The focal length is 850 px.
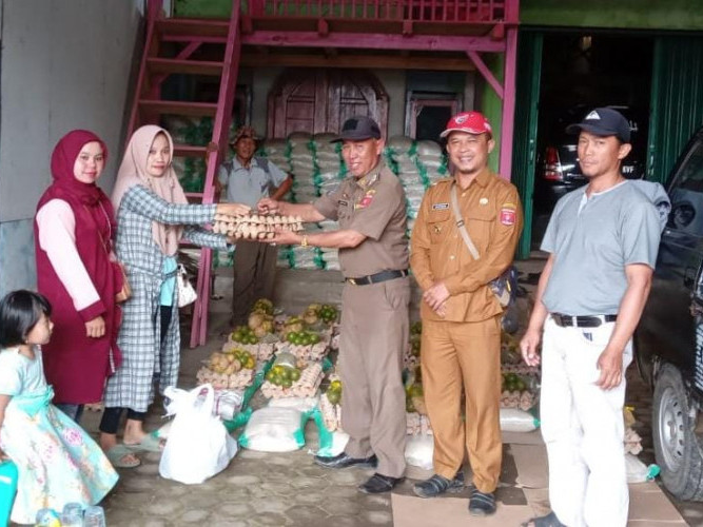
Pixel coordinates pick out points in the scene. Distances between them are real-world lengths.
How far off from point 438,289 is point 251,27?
16.8 ft

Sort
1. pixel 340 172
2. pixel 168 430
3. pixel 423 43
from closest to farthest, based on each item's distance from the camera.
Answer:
1. pixel 168 430
2. pixel 423 43
3. pixel 340 172

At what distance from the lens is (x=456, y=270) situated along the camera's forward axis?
404 centimetres

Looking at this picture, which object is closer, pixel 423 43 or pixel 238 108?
pixel 423 43

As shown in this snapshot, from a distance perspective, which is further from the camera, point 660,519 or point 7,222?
point 7,222

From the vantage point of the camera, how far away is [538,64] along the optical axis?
1123 centimetres

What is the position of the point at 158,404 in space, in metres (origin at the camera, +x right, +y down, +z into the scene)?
(-1.29, 0.94, 5.70)

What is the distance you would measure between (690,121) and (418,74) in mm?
3622

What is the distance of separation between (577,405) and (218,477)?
198cm

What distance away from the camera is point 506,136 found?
809cm

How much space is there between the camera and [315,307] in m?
7.86

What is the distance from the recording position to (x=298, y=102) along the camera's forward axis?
11.6m

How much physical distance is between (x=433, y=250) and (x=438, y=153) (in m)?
6.43

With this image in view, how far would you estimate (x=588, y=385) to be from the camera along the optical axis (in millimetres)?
3498

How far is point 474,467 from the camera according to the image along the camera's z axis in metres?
4.16

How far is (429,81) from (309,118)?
5.58 feet

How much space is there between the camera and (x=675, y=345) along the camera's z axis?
173 inches

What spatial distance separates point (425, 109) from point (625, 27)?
2736mm

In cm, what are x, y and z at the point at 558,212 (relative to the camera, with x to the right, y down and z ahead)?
(92, -23, 379)

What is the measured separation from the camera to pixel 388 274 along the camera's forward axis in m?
4.36

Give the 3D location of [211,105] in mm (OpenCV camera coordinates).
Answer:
(-1302, -1464, 7896)

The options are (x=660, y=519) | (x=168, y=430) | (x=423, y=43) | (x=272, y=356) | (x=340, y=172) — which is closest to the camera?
(x=660, y=519)

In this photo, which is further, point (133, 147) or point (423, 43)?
point (423, 43)
